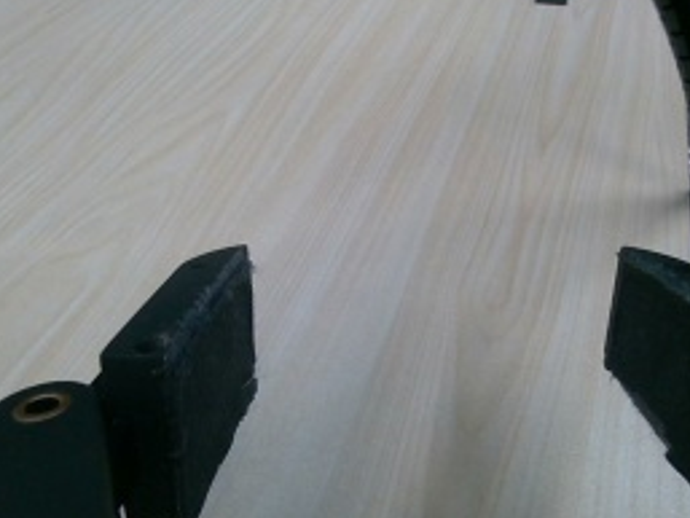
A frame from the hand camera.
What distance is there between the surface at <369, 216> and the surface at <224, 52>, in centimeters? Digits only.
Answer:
18
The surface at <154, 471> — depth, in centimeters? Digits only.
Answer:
7
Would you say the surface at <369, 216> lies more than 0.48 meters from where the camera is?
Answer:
No
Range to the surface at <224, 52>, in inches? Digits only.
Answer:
15
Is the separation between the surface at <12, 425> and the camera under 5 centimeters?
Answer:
No
